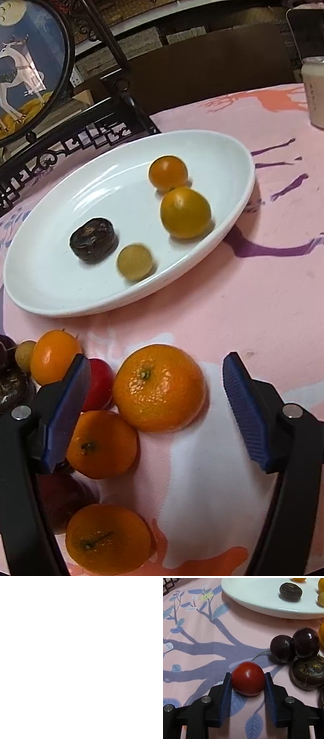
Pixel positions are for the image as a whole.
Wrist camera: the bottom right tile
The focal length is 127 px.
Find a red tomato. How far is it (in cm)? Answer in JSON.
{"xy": [248, 681], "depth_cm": 10.4}
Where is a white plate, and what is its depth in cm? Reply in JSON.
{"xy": [247, 580], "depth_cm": 26.6}
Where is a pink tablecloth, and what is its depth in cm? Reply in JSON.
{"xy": [198, 619], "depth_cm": 20.5}
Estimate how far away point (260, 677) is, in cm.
10.8
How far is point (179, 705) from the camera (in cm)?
11.5
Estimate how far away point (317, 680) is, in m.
0.101
